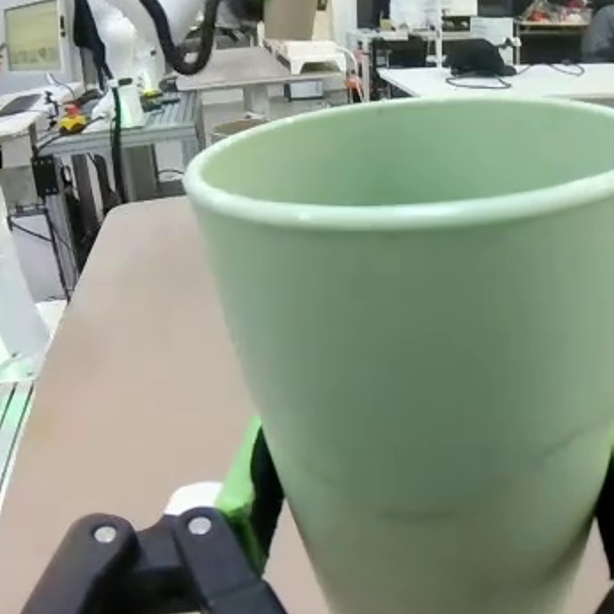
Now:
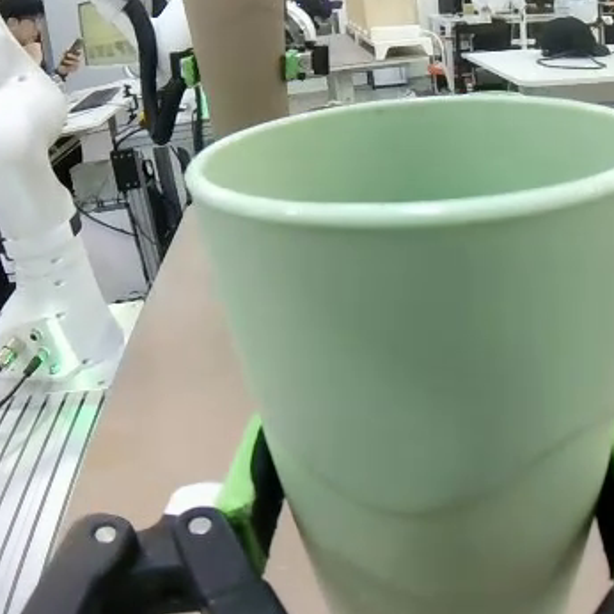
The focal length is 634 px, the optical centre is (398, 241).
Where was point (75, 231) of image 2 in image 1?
[10, 231]
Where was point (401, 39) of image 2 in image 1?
[316, 55]
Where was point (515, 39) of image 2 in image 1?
[431, 56]
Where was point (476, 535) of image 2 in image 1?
moved
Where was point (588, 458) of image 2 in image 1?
on the gripper
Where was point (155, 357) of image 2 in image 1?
[84, 346]
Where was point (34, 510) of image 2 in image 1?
out of view
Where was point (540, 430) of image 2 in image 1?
on the gripper
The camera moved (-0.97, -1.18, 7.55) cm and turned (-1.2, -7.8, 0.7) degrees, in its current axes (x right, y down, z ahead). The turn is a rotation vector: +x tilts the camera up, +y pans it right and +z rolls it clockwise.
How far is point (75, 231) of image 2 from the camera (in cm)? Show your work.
Match in image 1: (10, 231)
Lens distortion: too large to triangulate
Estimated depth ≈ 77.9 cm
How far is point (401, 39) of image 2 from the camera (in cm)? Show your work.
Match in image 1: (316, 55)
Lens distortion: too large to triangulate
Estimated depth ≈ 229.7 cm
